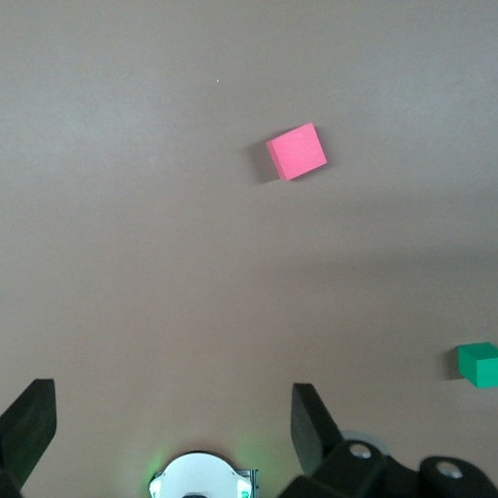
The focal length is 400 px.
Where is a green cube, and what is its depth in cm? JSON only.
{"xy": [485, 365], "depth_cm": 61.5}
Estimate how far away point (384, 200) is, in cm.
61.3
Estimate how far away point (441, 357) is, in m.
0.667
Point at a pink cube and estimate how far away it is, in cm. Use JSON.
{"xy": [296, 150], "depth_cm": 54.8}
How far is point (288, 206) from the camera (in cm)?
62.3
